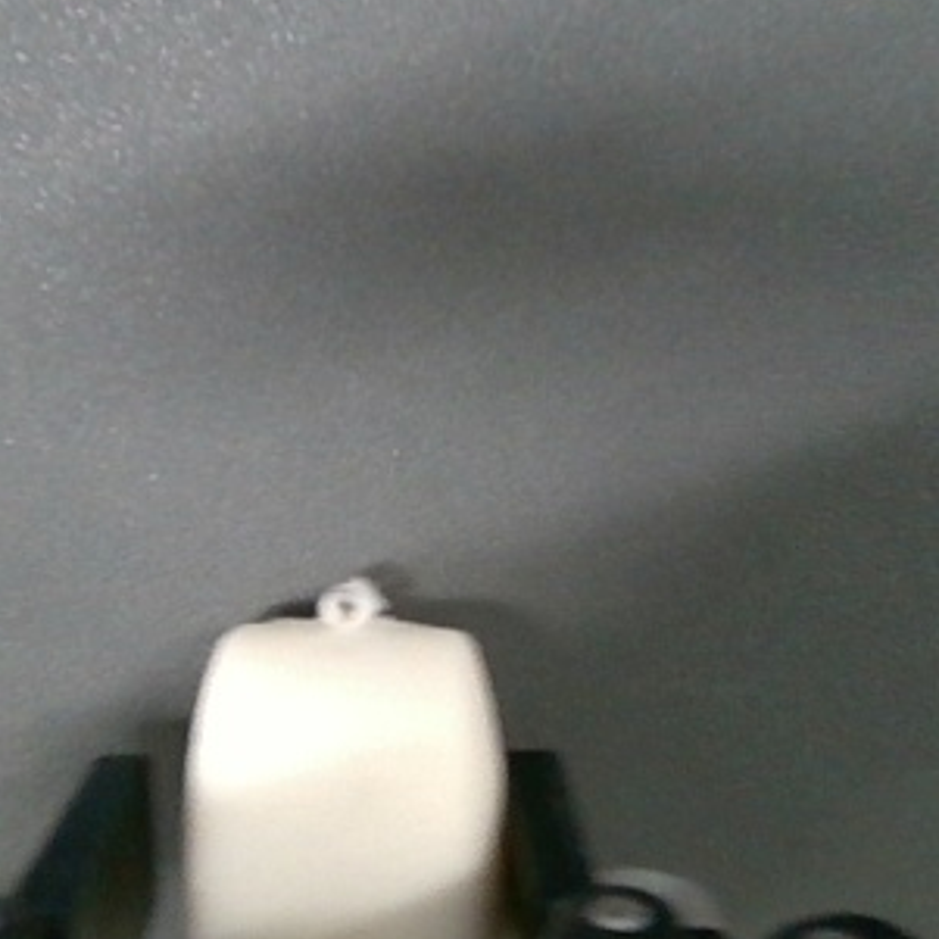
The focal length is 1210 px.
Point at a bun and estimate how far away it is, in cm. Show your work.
Position in the image: (338, 887)
Endpoints: (185, 865), (515, 858)
Apparent size = sqrt((515 - 185)**2 + (865 - 858)**2) = 330 px
Actual size ~ 3.7 cm
Depth = focal length * actual size / apparent size = 1210 * 3.7 / 330 = 13.6 cm
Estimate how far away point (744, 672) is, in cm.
15.9
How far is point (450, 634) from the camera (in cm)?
15.4
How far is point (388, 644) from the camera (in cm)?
14.9
